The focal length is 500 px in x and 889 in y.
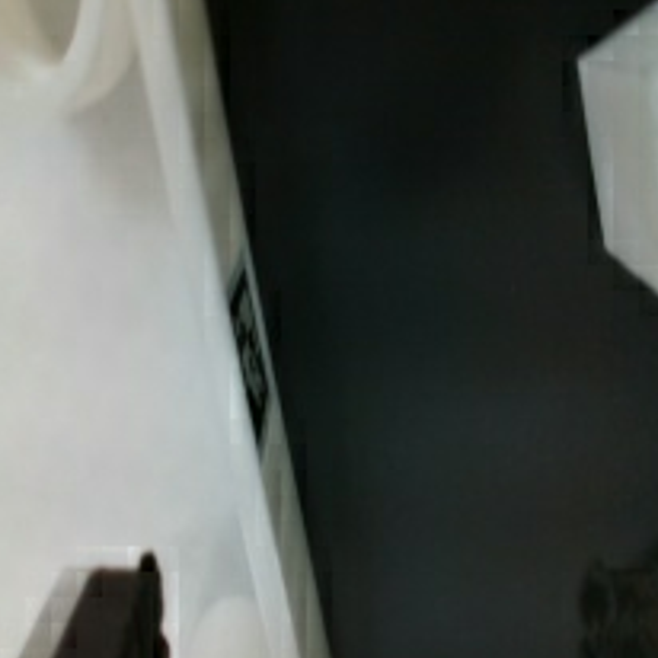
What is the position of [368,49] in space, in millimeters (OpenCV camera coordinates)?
(10, -38, 122)

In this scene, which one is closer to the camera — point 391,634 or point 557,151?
point 557,151

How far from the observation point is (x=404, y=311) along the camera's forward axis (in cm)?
13.4

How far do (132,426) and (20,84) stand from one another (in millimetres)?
53

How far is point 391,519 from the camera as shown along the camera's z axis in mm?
145

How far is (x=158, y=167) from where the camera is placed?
124mm

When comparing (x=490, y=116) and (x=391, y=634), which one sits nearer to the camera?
(x=490, y=116)

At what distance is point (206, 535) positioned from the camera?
14.4cm

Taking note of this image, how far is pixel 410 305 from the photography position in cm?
13.4

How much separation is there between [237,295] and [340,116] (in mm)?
36

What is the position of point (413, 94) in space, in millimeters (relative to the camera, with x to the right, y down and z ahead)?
(21, -32, 124)

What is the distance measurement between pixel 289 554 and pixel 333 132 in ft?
0.196

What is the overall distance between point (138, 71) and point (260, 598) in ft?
0.244

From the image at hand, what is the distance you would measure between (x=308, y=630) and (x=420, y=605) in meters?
0.038

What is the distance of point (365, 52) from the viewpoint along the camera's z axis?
0.400ft

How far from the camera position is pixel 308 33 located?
0.121m

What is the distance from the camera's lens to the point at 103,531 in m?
0.143

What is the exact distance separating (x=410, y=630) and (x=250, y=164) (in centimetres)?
9.0

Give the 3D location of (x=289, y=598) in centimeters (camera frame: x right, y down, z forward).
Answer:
(-0.9, 3.5, 11.8)

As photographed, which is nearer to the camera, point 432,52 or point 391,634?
point 432,52

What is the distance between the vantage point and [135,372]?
0.135 meters
